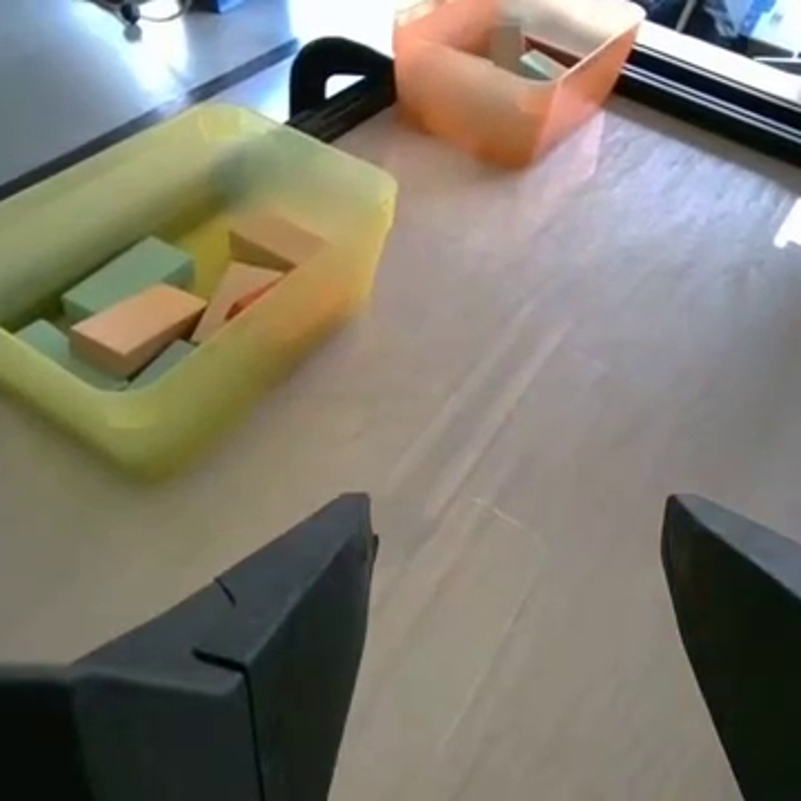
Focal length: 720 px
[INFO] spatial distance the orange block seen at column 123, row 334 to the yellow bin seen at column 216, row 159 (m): 0.134
